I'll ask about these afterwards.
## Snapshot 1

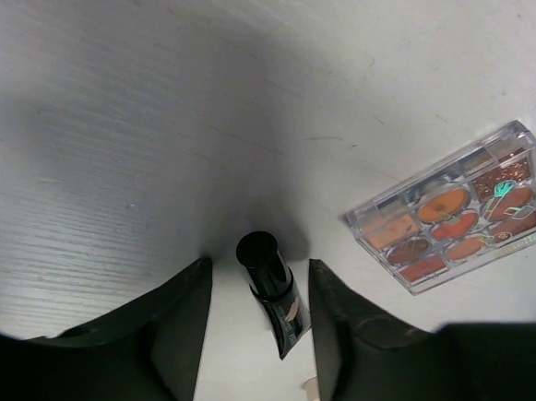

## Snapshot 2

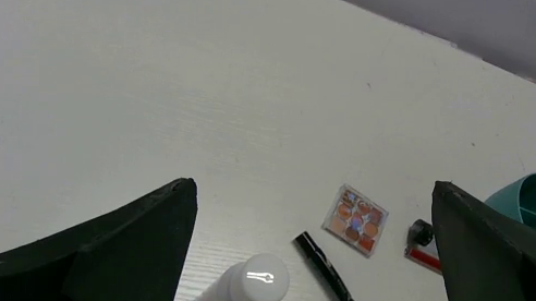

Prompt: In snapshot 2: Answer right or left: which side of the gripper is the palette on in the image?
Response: Right.

